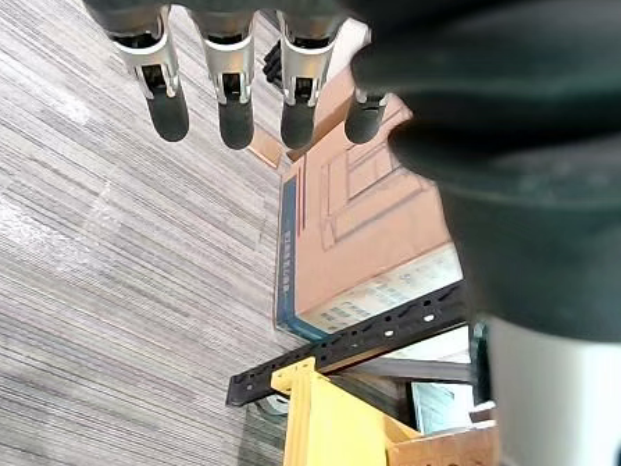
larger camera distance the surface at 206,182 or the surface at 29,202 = surface at 206,182
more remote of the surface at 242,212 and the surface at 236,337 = surface at 242,212
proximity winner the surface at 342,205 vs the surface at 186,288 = surface at 186,288
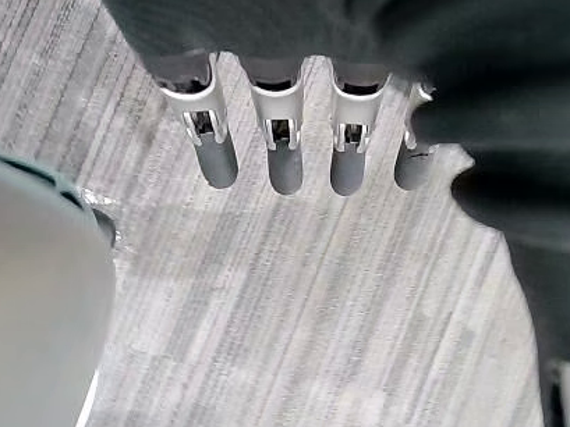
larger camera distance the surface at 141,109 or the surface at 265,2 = surface at 141,109
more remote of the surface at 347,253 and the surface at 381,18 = surface at 347,253
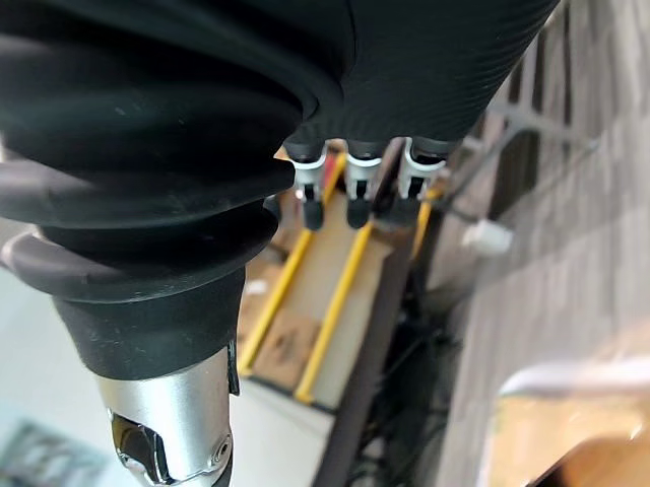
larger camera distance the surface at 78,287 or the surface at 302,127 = surface at 302,127
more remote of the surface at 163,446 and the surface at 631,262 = surface at 631,262
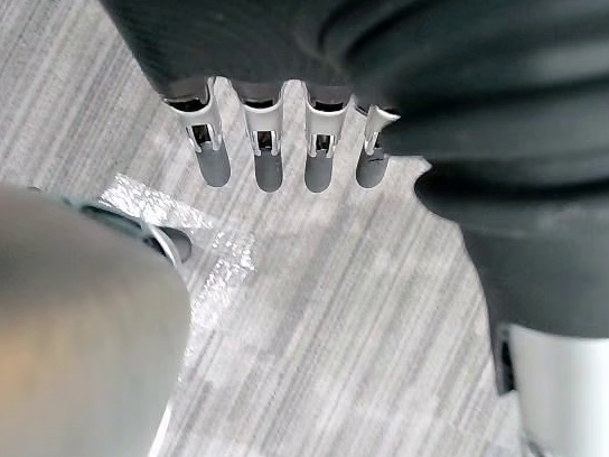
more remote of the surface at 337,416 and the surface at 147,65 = surface at 337,416
